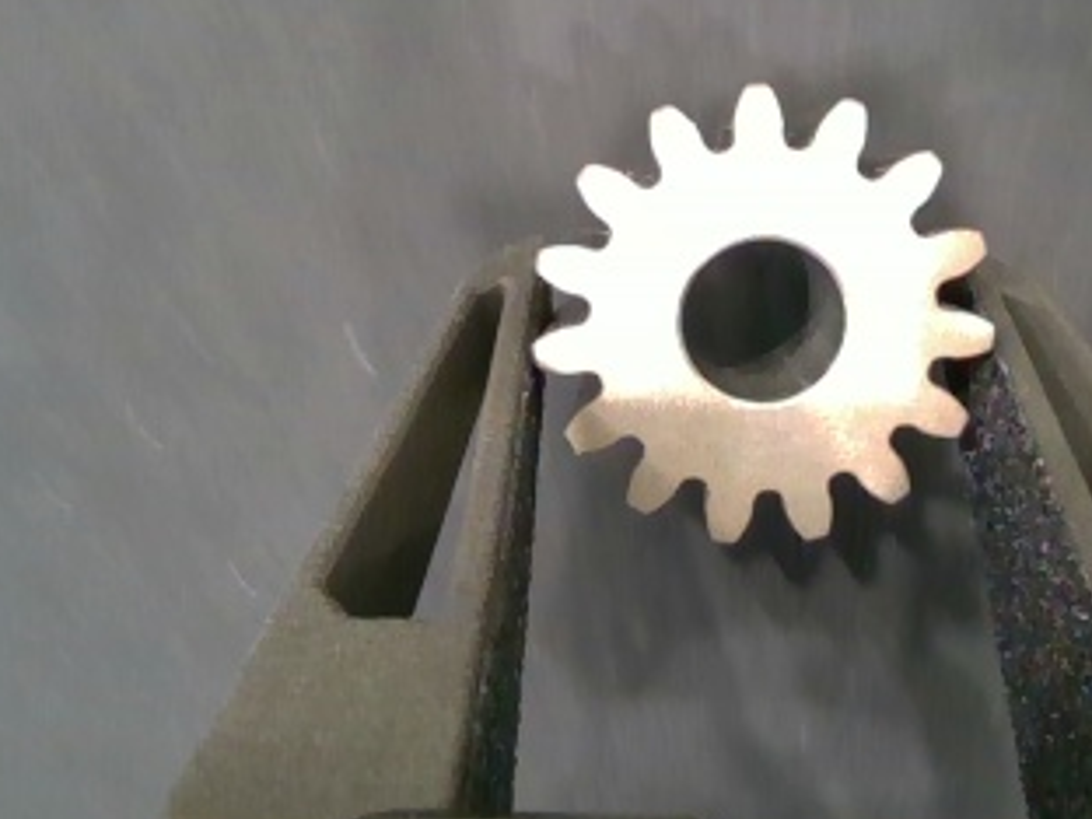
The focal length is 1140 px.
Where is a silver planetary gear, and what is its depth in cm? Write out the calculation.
Pixel: (761, 194)
Opposite edges: (754, 89), (770, 491)
Apparent span = √((770 - 754)² + (491 - 89)²) = 402 px
Physical span ≈ 3.8 cm
Distance from the camera = focal length × physical span / apparent span = 1140 × 3.8 / 402 = 10.8 cm
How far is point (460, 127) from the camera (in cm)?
13.1
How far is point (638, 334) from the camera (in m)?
0.108
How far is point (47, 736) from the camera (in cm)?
14.3
